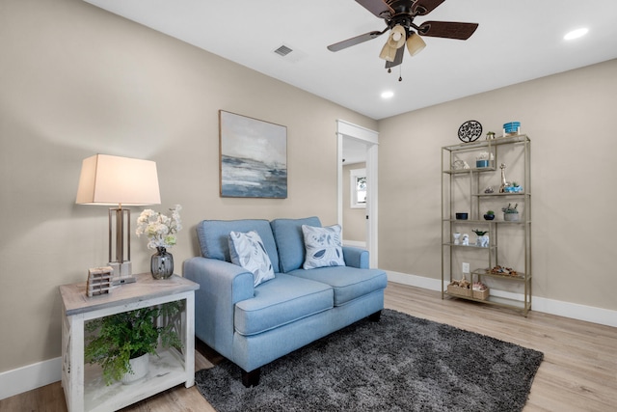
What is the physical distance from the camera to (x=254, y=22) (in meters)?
2.28

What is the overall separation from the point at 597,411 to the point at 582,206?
7.05 feet

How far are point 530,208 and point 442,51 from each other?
2029 mm

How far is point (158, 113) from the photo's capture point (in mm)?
2369

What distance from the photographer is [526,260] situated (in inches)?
127

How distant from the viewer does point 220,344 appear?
6.52 feet

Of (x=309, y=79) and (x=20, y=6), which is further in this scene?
(x=309, y=79)

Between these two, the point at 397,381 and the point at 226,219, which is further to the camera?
the point at 226,219

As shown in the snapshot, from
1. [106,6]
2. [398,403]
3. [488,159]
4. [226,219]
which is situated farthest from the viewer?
[488,159]

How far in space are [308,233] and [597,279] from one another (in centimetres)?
293

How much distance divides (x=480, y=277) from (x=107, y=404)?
381 cm

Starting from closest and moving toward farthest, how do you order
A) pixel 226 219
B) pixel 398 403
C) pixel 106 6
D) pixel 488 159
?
pixel 398 403, pixel 106 6, pixel 226 219, pixel 488 159

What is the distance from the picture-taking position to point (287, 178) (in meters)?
3.37

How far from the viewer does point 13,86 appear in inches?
69.8

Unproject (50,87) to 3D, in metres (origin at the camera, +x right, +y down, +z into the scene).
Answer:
(-1.67, -0.77, 1.89)

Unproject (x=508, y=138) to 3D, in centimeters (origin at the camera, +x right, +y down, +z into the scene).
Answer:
(222, -75, 324)

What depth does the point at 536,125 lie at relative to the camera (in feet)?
10.7

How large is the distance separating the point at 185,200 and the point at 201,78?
1.11 metres

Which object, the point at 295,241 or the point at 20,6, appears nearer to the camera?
the point at 20,6

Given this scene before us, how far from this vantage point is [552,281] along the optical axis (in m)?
3.16

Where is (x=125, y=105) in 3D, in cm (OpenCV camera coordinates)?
(-137, -75, 219)

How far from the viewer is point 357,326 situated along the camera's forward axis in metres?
2.75

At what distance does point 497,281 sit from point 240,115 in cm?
350
